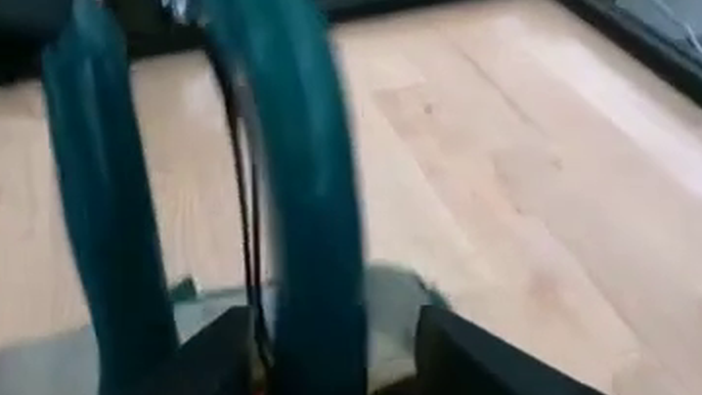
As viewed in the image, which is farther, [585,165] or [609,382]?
[585,165]

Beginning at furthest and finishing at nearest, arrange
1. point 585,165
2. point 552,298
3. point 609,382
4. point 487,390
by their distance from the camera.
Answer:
point 585,165, point 552,298, point 609,382, point 487,390

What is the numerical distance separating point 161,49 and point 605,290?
377mm

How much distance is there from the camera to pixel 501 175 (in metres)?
0.415

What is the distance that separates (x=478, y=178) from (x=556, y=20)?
23.4 cm

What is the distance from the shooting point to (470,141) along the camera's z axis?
439 mm

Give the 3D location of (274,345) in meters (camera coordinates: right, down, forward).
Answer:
(-0.011, 0.021, 0.090)

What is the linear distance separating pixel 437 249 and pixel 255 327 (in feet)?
0.898

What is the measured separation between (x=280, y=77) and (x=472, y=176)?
13.42 inches

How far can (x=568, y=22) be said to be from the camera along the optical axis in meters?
0.570

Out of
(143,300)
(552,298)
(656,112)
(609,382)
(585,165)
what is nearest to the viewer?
(143,300)

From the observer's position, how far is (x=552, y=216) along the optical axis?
1.268ft

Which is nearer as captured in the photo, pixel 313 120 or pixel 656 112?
pixel 313 120

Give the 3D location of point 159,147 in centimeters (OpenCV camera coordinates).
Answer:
(-13.3, -3.5, 42.9)

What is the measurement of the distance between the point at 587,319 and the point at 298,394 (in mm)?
274

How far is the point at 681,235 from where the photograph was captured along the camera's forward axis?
1.241ft

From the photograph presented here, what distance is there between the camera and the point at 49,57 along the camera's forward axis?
3.46 inches

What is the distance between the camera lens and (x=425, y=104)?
0.473 m

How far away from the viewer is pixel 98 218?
9.5cm

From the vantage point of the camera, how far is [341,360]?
0.088 m

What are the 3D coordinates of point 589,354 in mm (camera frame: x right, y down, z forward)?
(112, 75, 315)

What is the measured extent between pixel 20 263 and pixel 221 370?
320 millimetres

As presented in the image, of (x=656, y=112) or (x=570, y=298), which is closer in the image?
(x=570, y=298)
